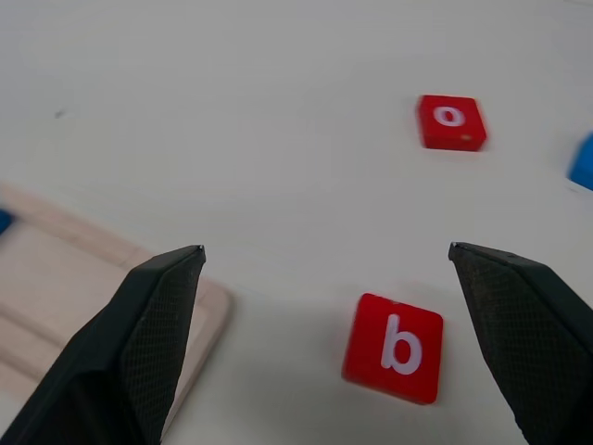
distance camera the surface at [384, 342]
0.128 metres
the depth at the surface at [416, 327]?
0.131 metres
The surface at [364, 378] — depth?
0.123 metres
